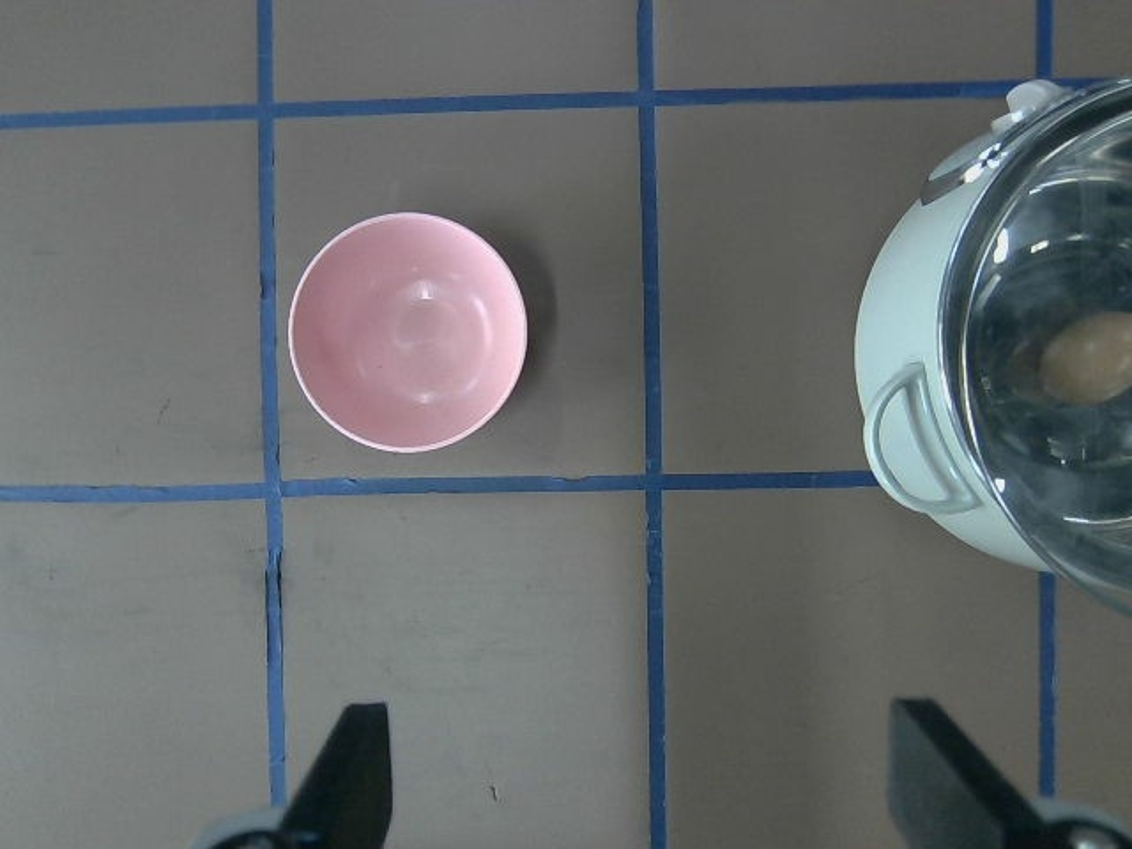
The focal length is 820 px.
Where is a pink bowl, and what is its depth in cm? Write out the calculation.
Position in the image: (407, 328)
Edge pixels: (370, 444), (445, 219)
Span in the image = √((445 - 370)² + (444 - 219)²) = 237 px
Real span ≈ 13.4 cm
Depth = focal length × real span / span in the image = 820 × 13.4 / 237 = 46.4 cm
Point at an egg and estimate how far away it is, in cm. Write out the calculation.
Position in the image: (1086, 361)
Edge pixels: (1085, 317), (1085, 404)
Span in the image = 404 - 317 = 87 px
Real span ≈ 4.8 cm
Depth = focal length × real span / span in the image = 820 × 4.8 / 87 = 45.2 cm
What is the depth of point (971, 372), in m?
0.373
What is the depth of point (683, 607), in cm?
50.9
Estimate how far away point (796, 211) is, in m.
0.505
